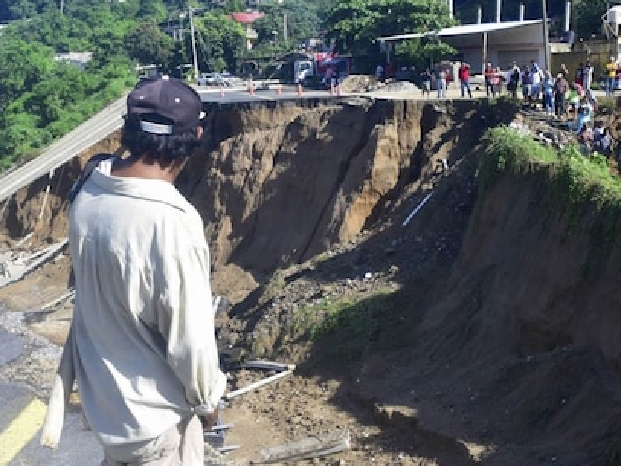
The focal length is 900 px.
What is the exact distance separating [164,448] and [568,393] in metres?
7.11

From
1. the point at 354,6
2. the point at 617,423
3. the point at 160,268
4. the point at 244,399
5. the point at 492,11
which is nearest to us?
the point at 160,268

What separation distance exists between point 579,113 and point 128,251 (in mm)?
13336

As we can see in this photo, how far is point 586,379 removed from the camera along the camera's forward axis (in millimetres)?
8931

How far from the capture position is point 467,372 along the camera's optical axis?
430 inches

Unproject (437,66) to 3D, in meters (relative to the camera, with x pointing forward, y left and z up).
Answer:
(31.01, -4.32, 5.68)

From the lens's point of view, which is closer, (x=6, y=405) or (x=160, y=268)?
(x=160, y=268)

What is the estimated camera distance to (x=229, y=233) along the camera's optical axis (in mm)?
21703

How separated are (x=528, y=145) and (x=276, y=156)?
381 inches

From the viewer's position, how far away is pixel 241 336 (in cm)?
1478

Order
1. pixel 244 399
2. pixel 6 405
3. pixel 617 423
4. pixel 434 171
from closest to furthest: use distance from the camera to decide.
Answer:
pixel 6 405, pixel 617 423, pixel 244 399, pixel 434 171

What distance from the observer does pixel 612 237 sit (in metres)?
9.47

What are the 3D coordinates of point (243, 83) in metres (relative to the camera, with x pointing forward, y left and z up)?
(44.16, 3.27, 7.28)

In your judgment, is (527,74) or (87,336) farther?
(527,74)

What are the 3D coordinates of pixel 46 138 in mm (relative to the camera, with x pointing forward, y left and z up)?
(34934, 10187, 3648)

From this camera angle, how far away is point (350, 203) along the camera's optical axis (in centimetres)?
1786

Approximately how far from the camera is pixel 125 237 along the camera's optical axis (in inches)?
100

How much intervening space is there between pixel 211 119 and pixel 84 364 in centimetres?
2262

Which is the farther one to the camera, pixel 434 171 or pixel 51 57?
pixel 51 57

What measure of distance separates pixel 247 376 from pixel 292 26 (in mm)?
68292

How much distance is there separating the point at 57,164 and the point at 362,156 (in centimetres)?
924

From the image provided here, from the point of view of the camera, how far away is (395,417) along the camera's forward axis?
1048 cm

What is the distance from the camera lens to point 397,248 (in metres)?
14.9
